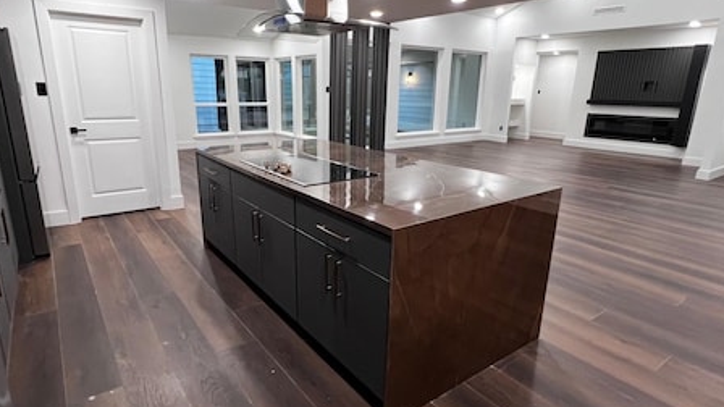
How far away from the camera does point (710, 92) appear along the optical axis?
22.4ft

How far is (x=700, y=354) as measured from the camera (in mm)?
2337

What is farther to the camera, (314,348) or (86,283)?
(86,283)

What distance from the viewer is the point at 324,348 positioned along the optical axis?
6.95ft

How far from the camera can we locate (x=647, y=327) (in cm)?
258

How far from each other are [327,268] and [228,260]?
4.96ft

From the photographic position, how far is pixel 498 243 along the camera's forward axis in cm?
195

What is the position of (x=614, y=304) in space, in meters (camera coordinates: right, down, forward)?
(1.65, 0.66, 2.82)

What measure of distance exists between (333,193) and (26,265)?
107 inches

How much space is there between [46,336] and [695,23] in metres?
10.4

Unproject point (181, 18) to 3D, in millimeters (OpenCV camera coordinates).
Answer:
(-3107, -3173, 7018)

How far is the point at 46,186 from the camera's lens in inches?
150

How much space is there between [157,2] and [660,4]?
8.46 meters

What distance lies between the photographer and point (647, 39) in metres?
9.10

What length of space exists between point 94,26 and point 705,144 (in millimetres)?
8436

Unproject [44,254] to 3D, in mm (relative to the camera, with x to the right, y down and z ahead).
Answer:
(-2542, 406, 3214)

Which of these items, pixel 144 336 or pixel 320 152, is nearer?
pixel 144 336

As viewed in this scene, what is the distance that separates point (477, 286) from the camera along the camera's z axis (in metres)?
1.93

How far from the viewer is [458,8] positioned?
225 inches

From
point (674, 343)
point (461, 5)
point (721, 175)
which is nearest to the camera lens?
point (674, 343)

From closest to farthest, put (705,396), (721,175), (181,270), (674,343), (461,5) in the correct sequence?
1. (705,396)
2. (674,343)
3. (181,270)
4. (461,5)
5. (721,175)

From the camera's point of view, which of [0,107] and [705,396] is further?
[0,107]

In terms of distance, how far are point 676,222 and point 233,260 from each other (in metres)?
4.55
